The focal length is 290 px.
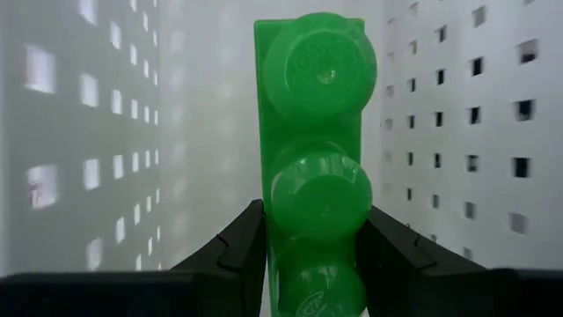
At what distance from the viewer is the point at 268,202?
3.39 inches

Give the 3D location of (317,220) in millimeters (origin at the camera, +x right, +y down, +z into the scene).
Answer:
(9, 16, 75)

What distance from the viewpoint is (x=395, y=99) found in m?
0.167

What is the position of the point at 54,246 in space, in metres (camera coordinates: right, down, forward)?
(-0.049, 0.018, 0.061)

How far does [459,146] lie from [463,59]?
0.122 feet

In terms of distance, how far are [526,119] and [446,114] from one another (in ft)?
0.118

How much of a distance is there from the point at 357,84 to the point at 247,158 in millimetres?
104

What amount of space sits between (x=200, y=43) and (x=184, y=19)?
0.57 inches

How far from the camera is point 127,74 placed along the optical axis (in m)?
0.105

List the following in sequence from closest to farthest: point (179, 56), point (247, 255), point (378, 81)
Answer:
point (247, 255), point (179, 56), point (378, 81)

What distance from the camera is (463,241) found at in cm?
11.9

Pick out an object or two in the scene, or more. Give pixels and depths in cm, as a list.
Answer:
- green block (318, 158): 7.5 cm

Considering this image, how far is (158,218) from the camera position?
154 mm

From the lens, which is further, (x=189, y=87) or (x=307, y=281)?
(x=189, y=87)

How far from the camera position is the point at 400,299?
0.217 ft

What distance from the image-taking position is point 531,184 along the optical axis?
9.3 centimetres

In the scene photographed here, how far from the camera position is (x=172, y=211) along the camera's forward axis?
6.18 inches

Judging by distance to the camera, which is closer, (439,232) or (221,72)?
(439,232)
